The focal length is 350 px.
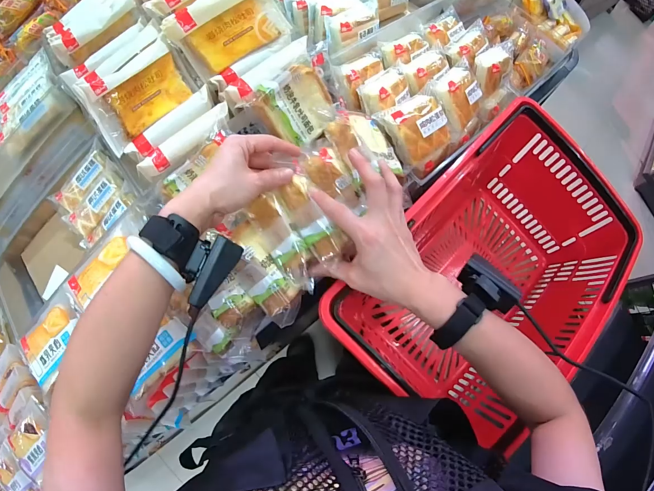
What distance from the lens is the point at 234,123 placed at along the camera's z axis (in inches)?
16.65

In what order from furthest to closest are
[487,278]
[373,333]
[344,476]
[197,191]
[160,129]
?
1. [373,333]
2. [160,129]
3. [487,278]
4. [197,191]
5. [344,476]

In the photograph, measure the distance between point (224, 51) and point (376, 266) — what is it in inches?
12.64

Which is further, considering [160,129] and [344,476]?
[160,129]

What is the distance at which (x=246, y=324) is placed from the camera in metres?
0.337

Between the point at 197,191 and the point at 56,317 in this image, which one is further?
the point at 56,317

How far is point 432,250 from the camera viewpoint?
63.6cm

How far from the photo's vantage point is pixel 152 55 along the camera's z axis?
1.065ft

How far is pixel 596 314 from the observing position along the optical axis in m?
0.382

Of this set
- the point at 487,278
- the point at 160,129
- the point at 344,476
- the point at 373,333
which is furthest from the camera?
the point at 373,333

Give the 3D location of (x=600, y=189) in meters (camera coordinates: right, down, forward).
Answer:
(0.440, -0.098, 0.420)

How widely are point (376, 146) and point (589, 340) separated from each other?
39.7cm

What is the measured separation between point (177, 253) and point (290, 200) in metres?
0.137

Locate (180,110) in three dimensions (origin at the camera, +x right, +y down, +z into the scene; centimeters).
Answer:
(-17.7, -16.8, 37.2)

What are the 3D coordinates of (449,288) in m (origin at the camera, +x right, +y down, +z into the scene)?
(0.120, 0.041, 0.321)

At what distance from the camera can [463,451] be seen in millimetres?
303

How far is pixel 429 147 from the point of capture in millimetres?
464

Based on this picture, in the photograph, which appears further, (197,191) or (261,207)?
(261,207)

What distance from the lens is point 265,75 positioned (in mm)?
386

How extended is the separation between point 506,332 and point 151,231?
33.0 cm

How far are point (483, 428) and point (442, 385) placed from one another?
0.603 ft

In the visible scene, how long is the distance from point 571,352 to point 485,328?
0.220 m

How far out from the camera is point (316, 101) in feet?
1.387
